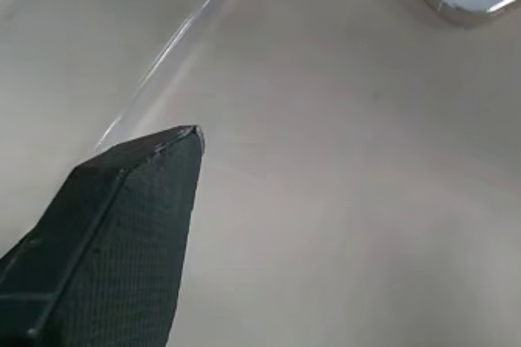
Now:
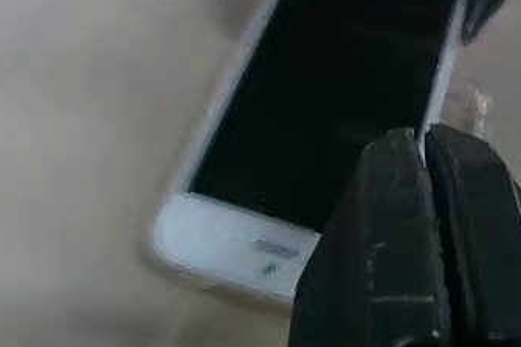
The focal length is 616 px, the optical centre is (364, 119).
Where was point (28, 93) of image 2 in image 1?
out of view
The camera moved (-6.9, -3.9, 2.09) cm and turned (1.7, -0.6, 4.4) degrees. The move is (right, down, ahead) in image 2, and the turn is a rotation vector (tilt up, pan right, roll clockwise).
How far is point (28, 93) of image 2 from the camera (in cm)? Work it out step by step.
Match in image 1: out of view, so can't triangulate
Depth ≈ 15.7 cm
